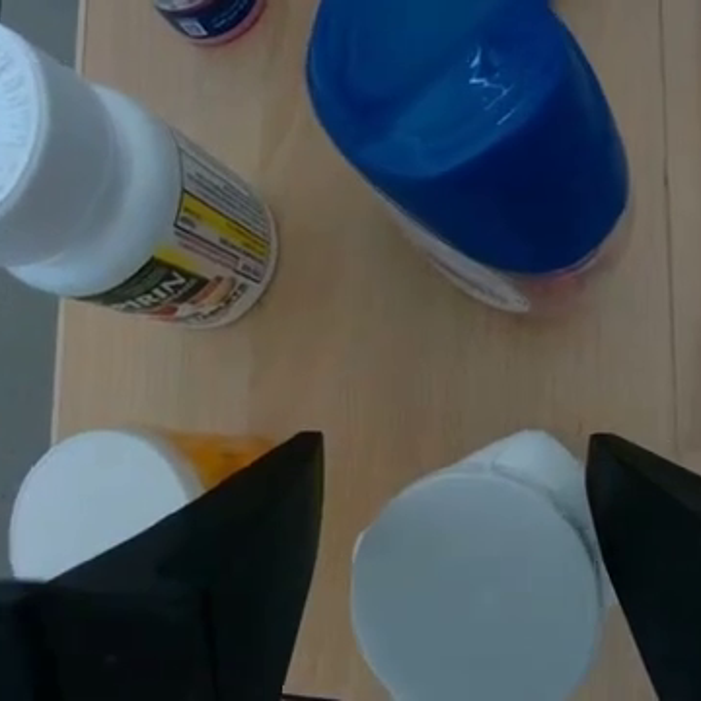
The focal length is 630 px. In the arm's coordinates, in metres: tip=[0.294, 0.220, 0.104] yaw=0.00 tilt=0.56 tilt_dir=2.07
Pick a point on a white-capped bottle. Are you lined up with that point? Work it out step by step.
White-capped bottle: pixel (476, 583)
Going straight down, the gripper lands at: (469, 466)
Gap right in the image ~ 0.003 m
Gap up in the image ~ -0.017 m
Image right, in the arm's axes = (cos(yaw), sin(yaw)) = (cos(0.00), sin(0.00)) = (1.000, 0.000)
Image up, in the arm's axes = (-sin(yaw), cos(yaw)) = (0.000, 1.000)
Move = gap right * image right + gap up * image up = 0.003 * (1.000, 0.000) + (-0.017) * (0.000, 1.000) = (0.003, -0.017) m
Target = tip + move = (0.294, 0.220) + (0.003, -0.017) = (0.297, 0.203) m
Distance to move = sqrt(0.003**2 + (-0.017)**2) = 0.017 m
Lined up (within 0.02 m)? 0.017 < 0.02, so yes
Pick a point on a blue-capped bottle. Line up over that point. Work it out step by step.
Blue-capped bottle: pixel (476, 135)
Going straight down, the gripper lands at: (469, 466)
Gap right in the image ~ 0.006 m
Gap up in the image ~ 0.050 m
Image right, in the arm's axes = (cos(yaw), sin(yaw)) = (cos(0.00), sin(0.00)) = (1.000, 0.000)
Image up, in the arm's axes = (-sin(yaw), cos(yaw)) = (0.000, 1.000)
Move = gap right * image right + gap up * image up = 0.006 * (1.000, 0.000) + 0.050 * (0.000, 1.000) = (0.006, 0.050) m
Target = tip + move = (0.294, 0.220) + (0.006, 0.050) = (0.300, 0.270) m
Distance to move = sqrt(0.006**2 + 0.050**2) = 0.050 m
Lined up before the move (within 0.02 m)? 0.050 >= 0.02, so no
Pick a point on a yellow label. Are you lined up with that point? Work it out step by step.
Yellow label: pixel (224, 228)
Going straight down, the gripper lands at: (469, 466)
Gap right in the image ~ -0.073 m
Gap up in the image ~ 0.062 m
Image right, in the arm's axes = (cos(yaw), sin(yaw)) = (cos(0.00), sin(0.00)) = (1.000, 0.000)
Image up, in the arm's axes = (-sin(yaw), cos(yaw)) = (0.000, 1.000)
Move = gap right * image right + gap up * image up = -0.073 * (1.000, 0.000) + 0.062 * (0.000, 1.000) = (-0.073, 0.062) m
Target = tip + move = (0.294, 0.220) + (-0.073, 0.062) = (0.221, 0.282) m
Distance to move = sqrt((-0.073)**2 + 0.062**2) = 0.096 m
Lined up (within 0.02 m)? 0.096 >= 0.02, so no
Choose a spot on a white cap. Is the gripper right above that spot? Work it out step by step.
White cap: pixel (106, 501)
Going straight down, the gripper lands at: (469, 466)
Gap right in the image ~ -0.077 m
Gap up in the image ~ -0.007 m
Image right, in the arm's axes = (cos(yaw), sin(yaw)) = (cos(0.00), sin(0.00)) = (1.000, 0.000)
Image up, in the arm's axes = (-sin(yaw), cos(yaw)) = (0.000, 1.000)
Move = gap right * image right + gap up * image up = -0.077 * (1.000, 0.000) + (-0.007) * (0.000, 1.000) = (-0.077, -0.007) m
Target = tip + move = (0.294, 0.220) + (-0.077, -0.007) = (0.217, 0.213) m
Distance to move = sqrt((-0.077)**2 + (-0.007)**2) = 0.077 m
Lined up (within 0.02 m)? 0.077 >= 0.02, so no
